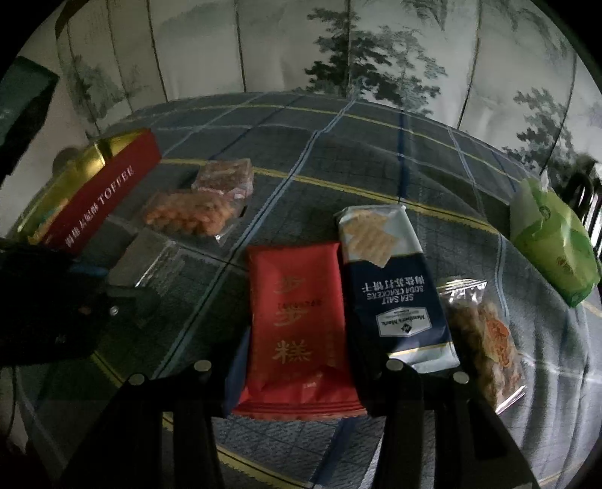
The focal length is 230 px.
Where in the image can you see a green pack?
(553, 241)

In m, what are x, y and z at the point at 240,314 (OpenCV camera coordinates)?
(-0.034, 0.032, 0.134)

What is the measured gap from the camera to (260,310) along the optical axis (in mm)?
116

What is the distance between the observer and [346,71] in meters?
0.656

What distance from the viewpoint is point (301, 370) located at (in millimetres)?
96

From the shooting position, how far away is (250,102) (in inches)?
15.45

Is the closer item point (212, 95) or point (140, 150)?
point (140, 150)

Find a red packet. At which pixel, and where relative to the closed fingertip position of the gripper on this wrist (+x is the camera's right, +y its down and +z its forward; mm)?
[297,312], offset (-1, -10, -15)

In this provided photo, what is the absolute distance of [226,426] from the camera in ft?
0.310

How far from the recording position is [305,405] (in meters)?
0.090

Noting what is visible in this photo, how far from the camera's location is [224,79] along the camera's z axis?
0.838m

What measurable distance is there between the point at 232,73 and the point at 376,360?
4.044 ft

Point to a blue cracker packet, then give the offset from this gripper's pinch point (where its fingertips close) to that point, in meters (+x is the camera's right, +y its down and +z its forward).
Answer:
[391, 286], offset (0.054, -0.021, -0.004)

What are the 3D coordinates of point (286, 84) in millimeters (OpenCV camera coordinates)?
(-43, -772, 798)

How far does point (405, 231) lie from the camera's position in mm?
147

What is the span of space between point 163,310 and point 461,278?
0.214 meters

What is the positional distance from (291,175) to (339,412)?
0.657 feet

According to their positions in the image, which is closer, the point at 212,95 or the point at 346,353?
the point at 346,353

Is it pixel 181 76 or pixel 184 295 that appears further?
pixel 181 76

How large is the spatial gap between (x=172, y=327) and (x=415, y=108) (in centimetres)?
103.6
